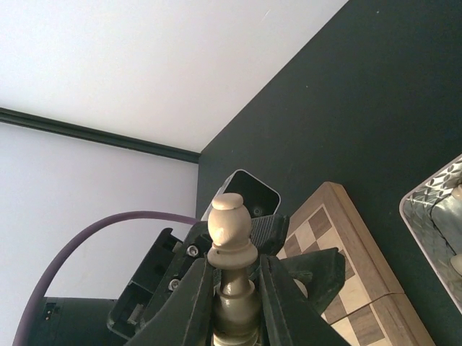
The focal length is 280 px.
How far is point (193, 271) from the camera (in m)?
0.079
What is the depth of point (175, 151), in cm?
93.3
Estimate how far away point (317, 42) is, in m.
0.464
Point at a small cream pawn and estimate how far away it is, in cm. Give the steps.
Location: (233, 251)
Edges: (232, 193), (232, 269)
Span in the image = 269 - 193 = 76 px
True span ≈ 2.1 cm
Depth = focal length · true span / span in the image = 280 · 2.1 / 76 = 7.7 cm
